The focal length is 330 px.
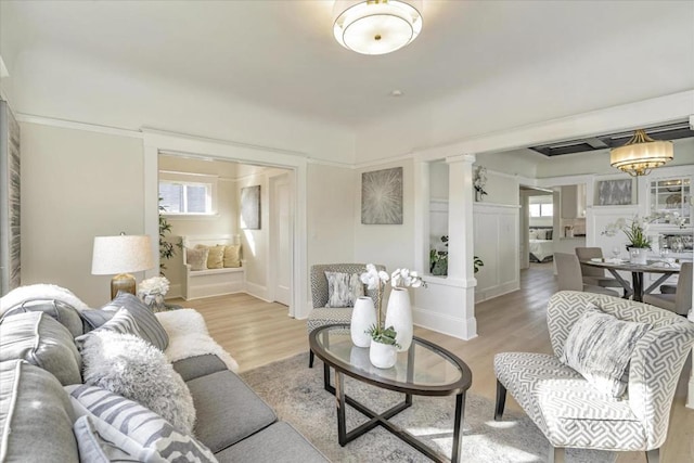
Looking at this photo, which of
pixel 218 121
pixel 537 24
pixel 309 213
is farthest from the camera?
pixel 309 213

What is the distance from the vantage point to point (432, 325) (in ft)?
12.9

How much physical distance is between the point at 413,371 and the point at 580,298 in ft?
3.82

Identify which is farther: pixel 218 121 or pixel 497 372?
pixel 218 121

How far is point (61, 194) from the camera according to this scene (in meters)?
2.73

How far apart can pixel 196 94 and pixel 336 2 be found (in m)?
2.16

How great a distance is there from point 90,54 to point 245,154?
1.55m

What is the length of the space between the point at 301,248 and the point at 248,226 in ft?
6.43

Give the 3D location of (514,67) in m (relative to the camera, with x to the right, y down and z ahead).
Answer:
(1.52, -1.48, 2.96)

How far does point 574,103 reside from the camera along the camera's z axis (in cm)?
282

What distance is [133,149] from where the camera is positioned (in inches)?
121

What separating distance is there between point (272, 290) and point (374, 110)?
3.15 m

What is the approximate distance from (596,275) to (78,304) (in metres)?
5.72

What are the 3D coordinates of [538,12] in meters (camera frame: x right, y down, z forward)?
(1.27, -1.45, 2.17)

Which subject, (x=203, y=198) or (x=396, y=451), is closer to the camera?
(x=396, y=451)

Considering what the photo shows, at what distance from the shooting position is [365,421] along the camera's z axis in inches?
81.6

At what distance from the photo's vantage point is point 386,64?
287 centimetres

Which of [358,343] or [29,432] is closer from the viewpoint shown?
[29,432]

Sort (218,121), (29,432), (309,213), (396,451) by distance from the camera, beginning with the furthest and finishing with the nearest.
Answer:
(309,213)
(218,121)
(396,451)
(29,432)

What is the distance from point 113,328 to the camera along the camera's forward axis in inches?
57.1

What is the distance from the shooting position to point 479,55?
273cm

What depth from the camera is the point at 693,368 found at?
222cm

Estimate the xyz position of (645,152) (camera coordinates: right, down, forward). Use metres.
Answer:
(3.23, -0.86, 3.54)
